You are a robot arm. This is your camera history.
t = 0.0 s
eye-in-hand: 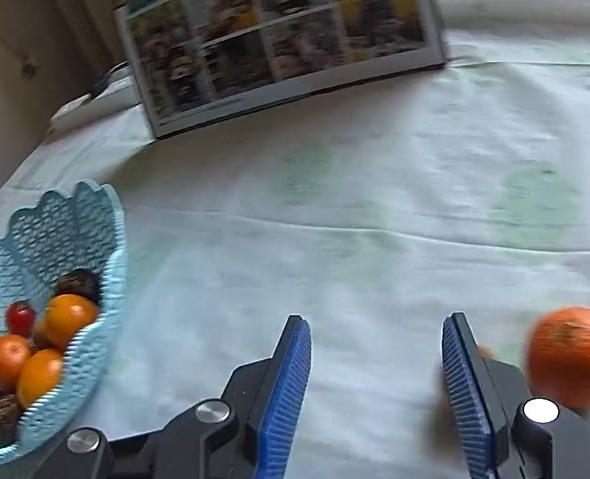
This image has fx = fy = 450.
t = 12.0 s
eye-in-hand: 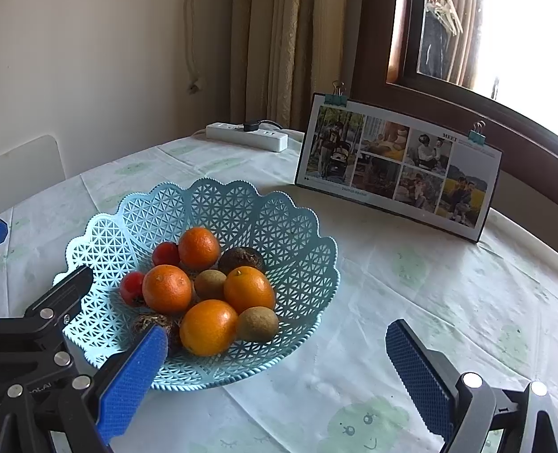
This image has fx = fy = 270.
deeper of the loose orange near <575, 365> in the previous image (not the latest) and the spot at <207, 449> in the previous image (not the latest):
The loose orange near <575, 365> in the previous image (not the latest).
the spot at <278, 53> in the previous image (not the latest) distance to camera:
364 millimeters.
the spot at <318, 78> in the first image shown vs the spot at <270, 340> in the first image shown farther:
The spot at <318, 78> in the first image shown.
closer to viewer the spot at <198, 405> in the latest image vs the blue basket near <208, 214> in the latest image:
The spot at <198, 405> in the latest image.
